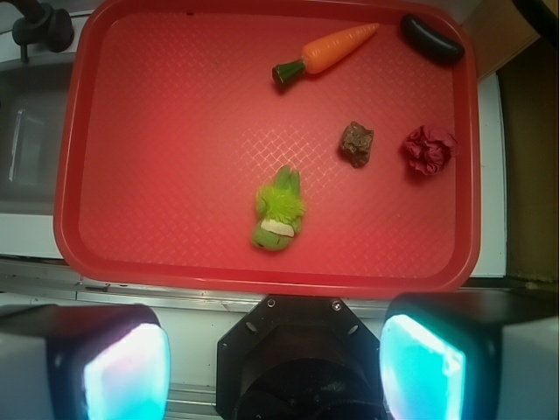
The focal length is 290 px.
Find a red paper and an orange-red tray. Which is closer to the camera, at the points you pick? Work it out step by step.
Red paper: at (429, 149), depth ≈ 25.6 cm
Orange-red tray: at (176, 105), depth ≈ 28.8 cm
Comparison: 25.6 < 28.8
Closer to the camera: red paper
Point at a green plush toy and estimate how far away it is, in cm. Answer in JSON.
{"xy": [278, 211], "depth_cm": 25.2}
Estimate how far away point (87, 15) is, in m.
0.296
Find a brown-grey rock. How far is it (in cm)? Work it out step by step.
Location: (356, 143)
Edges: (351, 164), (360, 125)
Size in the image = √((360 - 351)² + (164 - 125)²) = 40 px
Actual size ≈ 3.8 cm
Distance from the camera = focal length · actual size / size in the image = 290 · 3.8 / 40 = 27.6 cm
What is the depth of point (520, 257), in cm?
27.5
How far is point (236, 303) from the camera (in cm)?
27.6
